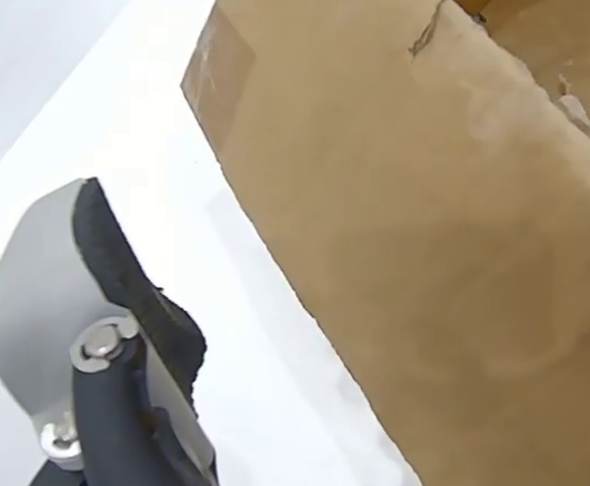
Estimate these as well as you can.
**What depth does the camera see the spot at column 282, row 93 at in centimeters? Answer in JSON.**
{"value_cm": 19.3}

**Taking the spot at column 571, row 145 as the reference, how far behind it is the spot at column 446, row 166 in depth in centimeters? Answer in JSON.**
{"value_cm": 2.1}

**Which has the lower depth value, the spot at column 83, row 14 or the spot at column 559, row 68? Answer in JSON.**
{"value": "spot at column 559, row 68"}

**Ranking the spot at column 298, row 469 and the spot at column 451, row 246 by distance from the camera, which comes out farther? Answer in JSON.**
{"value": "spot at column 298, row 469"}

